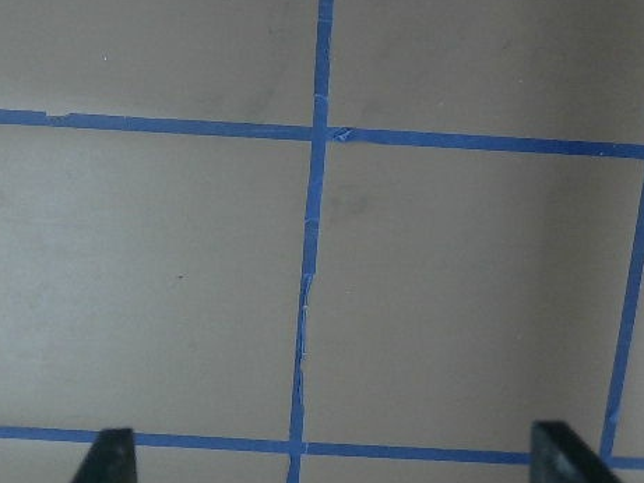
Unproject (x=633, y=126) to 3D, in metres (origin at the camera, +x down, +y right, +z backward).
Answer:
(-0.082, 0.219, -0.468)

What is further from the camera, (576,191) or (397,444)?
(397,444)

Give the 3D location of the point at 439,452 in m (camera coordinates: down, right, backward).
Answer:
(0.163, 0.090, -0.518)

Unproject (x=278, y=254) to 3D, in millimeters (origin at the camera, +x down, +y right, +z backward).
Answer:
(10, -32, -474)

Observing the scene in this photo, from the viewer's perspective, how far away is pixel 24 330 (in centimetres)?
47.4

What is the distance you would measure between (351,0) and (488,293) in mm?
233

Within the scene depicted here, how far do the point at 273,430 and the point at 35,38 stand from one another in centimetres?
33.4

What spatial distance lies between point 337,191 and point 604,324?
0.735 ft

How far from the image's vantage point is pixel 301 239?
0.472 meters

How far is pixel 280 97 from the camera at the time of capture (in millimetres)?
447

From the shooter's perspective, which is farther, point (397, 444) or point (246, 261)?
point (397, 444)

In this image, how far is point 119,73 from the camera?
0.436 meters

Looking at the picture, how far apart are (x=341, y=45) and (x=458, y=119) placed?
0.319 feet

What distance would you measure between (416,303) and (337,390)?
0.294ft

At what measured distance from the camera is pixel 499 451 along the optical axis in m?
0.521

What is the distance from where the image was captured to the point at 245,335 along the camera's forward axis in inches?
19.16

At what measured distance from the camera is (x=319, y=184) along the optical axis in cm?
46.4

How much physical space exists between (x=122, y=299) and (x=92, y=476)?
366 mm

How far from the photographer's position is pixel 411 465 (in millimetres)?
520

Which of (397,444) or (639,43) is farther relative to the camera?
(397,444)

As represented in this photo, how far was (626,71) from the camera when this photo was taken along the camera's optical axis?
18.06 inches
